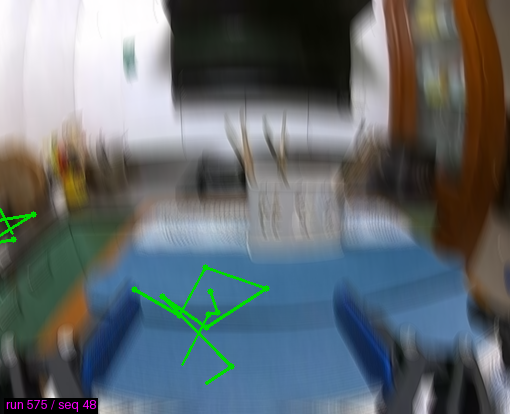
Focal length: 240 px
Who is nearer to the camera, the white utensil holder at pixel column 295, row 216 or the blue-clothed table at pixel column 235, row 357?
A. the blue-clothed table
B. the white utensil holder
A
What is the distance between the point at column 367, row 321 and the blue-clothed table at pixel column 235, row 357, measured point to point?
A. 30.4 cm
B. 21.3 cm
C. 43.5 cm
B
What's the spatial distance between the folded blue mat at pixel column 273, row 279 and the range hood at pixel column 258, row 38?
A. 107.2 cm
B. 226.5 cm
A
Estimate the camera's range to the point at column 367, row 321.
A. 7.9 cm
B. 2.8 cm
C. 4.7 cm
A
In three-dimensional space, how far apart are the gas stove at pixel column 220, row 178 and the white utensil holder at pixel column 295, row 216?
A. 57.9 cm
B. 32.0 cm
A
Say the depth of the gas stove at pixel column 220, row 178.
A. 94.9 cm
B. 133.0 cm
A
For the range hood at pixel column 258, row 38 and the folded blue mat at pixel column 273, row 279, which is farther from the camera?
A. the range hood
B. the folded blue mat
A
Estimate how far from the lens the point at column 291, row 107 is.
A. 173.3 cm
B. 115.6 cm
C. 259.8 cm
B
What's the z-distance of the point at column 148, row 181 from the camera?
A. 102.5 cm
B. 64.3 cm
A
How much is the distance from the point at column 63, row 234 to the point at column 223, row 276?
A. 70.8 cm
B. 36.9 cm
A
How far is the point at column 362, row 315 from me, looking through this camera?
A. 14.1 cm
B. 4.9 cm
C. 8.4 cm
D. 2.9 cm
C
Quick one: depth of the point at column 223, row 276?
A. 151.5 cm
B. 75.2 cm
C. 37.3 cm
C
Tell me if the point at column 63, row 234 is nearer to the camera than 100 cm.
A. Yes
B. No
A
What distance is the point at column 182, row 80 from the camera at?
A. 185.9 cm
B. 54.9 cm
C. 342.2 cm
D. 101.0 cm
D
